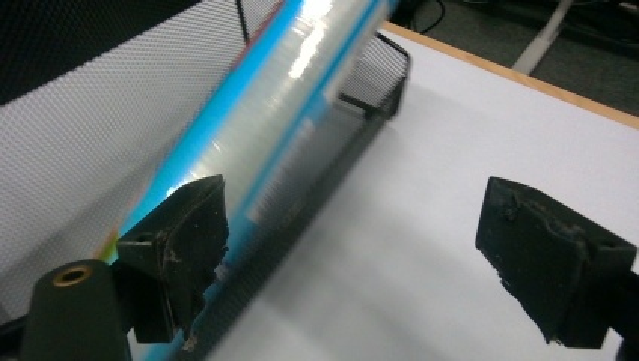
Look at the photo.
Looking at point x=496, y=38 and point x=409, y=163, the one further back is point x=496, y=38.
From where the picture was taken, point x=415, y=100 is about 32.0 cm away.
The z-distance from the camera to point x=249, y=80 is 16.1 cm.
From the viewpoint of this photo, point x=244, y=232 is 16.7 cm away.
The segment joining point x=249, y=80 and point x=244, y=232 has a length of 7.6 cm.
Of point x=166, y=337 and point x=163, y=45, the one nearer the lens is point x=166, y=337.
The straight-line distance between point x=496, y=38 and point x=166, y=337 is 175.1 cm.
